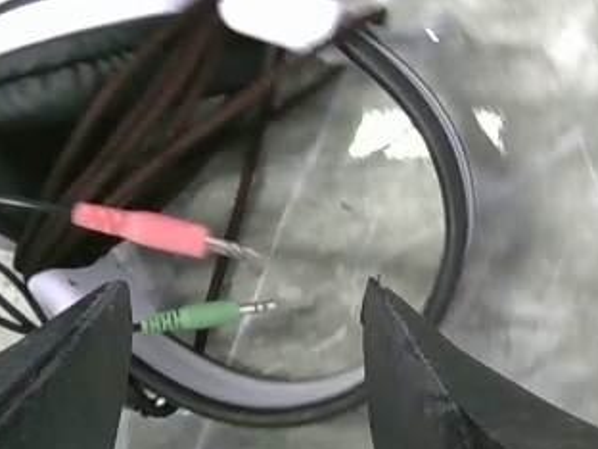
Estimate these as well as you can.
Compared with the spot at pixel (572, 386), is the spot at pixel (286, 309) closer to the camera?
no

how far is the spot at pixel (338, 160) from the spot at pixel (332, 66) in real life
Use millimeters. Leave out the unit.
35

I'd like the distance from the camera to the spot at pixel (332, 66). Use millimeters. Leave out the unit.
283

